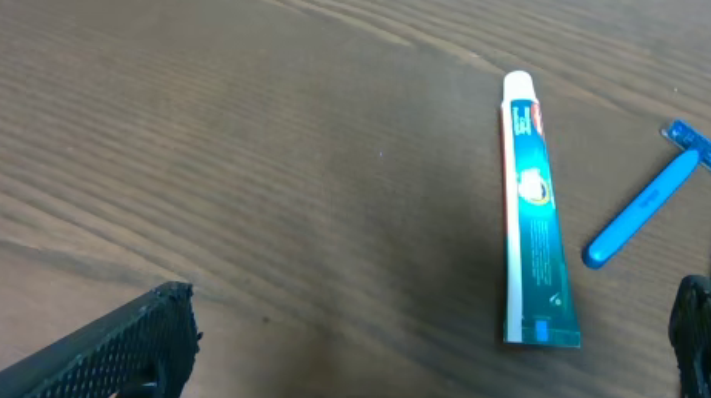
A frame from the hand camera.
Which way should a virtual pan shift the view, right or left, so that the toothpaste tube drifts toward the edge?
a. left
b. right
a
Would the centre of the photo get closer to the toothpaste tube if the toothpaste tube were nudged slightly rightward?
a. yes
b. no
b
